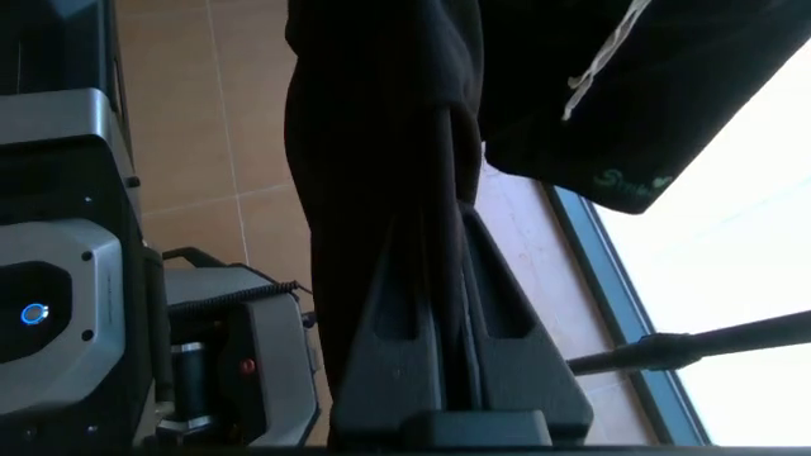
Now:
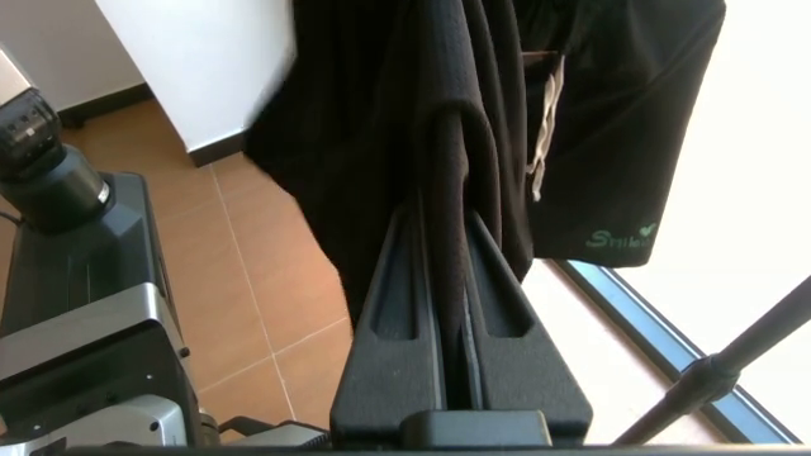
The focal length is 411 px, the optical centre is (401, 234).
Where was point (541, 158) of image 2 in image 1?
[592, 74]
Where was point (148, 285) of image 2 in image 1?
[96, 92]
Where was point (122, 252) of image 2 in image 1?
[66, 40]
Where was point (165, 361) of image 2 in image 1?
[108, 187]
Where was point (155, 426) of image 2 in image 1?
[88, 256]
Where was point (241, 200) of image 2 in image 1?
[230, 19]
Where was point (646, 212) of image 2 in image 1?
[669, 163]
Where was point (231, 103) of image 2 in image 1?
out of view
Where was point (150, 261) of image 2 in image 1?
[102, 62]
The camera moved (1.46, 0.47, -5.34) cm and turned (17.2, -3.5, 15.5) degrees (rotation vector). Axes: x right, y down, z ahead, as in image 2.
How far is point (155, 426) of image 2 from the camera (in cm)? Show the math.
In image 1: (88, 256)
Lens distortion: small
Corrected for the turn = (88, 256) rotated by (-17.2, 3.5, -15.5) degrees = (134, 467)
Disparity in y = 467 - 426 = 41 px
Pixels from centre = 467 - 234 = 233 px
Depth = (focal length * move down - pixels from centre * move ahead) / disparity = (411 * 0.47 - 233 * (-5.34)) / 41 = (193.17 - (-1244.22)) / 41 = 1437.39 / 41 = 35.1 cm
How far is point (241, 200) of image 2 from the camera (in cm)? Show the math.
In image 1: (230, 19)
Lens distortion: small
Corrected for the turn = (230, 19) rotated by (-17.2, 3.5, -15.5) degrees = (242, 203)
Disparity in y = 203 - 200 = 3 px, too small to triangulate
Estimated depth: about 181.3 cm
